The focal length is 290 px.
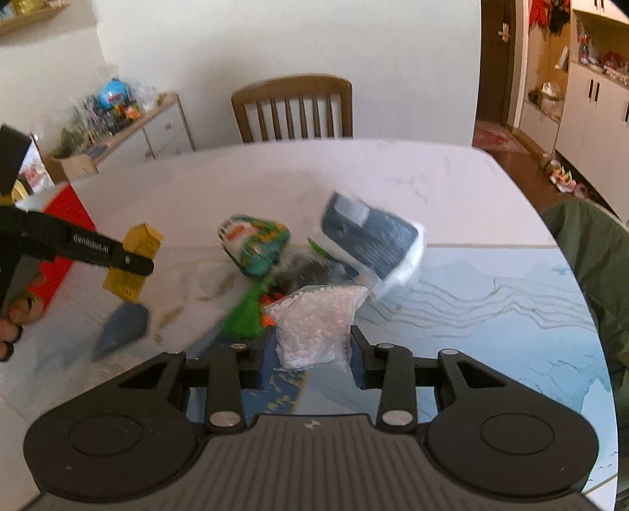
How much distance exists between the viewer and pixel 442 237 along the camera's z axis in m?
0.321

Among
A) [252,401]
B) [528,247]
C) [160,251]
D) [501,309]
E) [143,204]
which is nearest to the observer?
[252,401]

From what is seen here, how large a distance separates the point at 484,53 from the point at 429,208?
2.637 m

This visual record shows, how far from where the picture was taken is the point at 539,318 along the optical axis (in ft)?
0.743

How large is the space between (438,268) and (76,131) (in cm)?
121.6

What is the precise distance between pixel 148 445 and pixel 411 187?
1.372ft

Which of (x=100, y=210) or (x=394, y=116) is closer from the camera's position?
(x=100, y=210)

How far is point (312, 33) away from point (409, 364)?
118.3cm

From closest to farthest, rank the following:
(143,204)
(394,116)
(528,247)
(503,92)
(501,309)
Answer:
1. (501,309)
2. (528,247)
3. (143,204)
4. (394,116)
5. (503,92)

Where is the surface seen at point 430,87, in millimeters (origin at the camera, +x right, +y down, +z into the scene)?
(479, -710, 964)

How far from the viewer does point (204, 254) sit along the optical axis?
1.133ft

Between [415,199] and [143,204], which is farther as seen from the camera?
[143,204]

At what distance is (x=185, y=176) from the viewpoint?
0.505 metres

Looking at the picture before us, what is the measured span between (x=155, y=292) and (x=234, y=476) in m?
0.324

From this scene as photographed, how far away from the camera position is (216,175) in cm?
48.6

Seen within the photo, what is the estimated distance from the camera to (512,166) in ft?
5.764

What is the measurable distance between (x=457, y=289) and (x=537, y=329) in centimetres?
9.8

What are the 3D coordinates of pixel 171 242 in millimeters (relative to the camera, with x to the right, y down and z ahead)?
(-194, -29, 374)

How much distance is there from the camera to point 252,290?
11.16 inches

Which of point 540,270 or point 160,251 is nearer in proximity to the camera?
point 540,270

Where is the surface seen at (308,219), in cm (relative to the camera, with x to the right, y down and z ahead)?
(-0.5, -5.6, 36.9)

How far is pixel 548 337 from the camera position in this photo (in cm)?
21.1

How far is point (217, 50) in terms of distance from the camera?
0.906 metres
